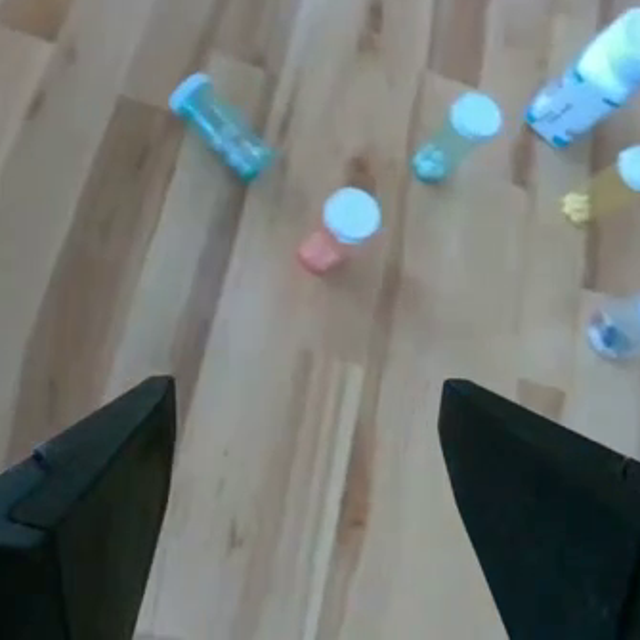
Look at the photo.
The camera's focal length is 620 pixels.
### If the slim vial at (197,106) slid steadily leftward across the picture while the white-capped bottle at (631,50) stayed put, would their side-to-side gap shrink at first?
no

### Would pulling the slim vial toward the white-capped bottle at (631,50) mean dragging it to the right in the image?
yes

